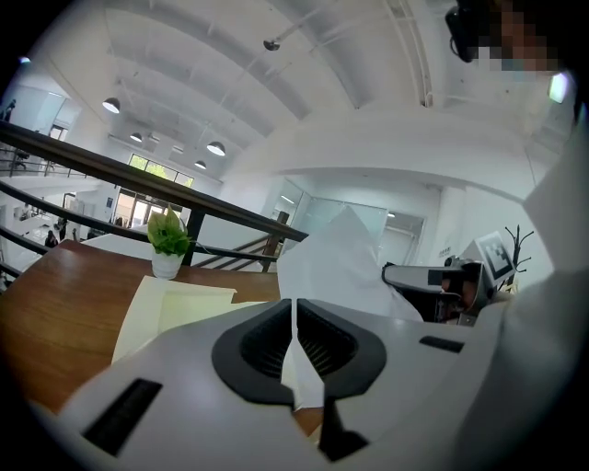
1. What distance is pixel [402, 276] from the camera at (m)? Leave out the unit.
0.14
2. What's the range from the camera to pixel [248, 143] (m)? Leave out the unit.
4.15
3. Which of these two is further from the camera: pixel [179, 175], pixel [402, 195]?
pixel [179, 175]
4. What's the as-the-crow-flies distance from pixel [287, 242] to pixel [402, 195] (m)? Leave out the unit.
3.24
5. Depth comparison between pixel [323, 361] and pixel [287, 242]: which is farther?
pixel [287, 242]
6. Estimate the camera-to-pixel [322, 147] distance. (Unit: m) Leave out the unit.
2.27
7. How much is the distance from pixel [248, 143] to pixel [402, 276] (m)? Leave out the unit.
5.32
